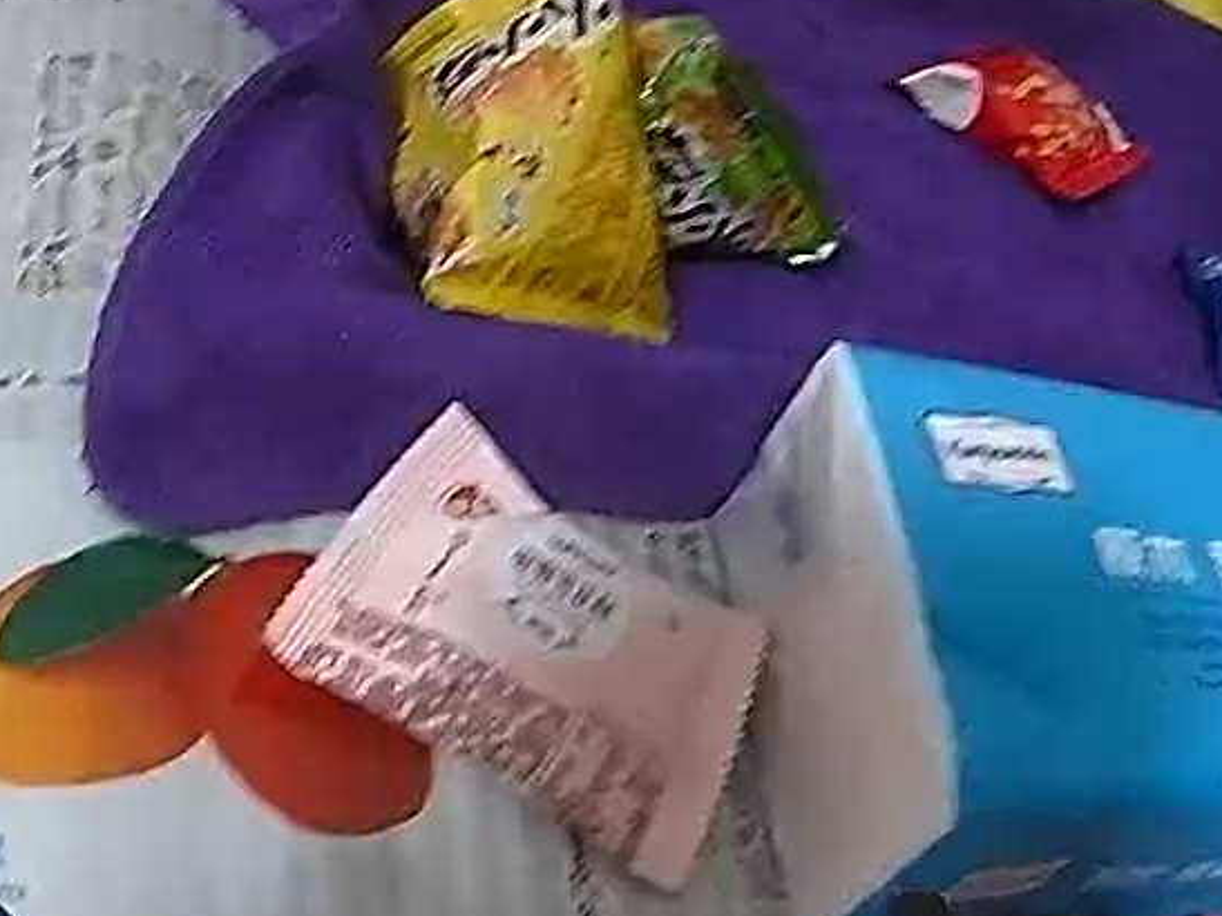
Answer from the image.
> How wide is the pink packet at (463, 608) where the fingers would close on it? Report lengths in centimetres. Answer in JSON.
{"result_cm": 4.3}
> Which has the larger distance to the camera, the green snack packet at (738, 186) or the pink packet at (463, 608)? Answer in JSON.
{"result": "green snack packet"}
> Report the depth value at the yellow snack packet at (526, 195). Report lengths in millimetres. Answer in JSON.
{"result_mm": 240}
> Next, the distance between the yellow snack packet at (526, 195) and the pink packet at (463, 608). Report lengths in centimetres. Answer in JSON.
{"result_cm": 7.5}
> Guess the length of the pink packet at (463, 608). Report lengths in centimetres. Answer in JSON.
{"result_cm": 7.7}
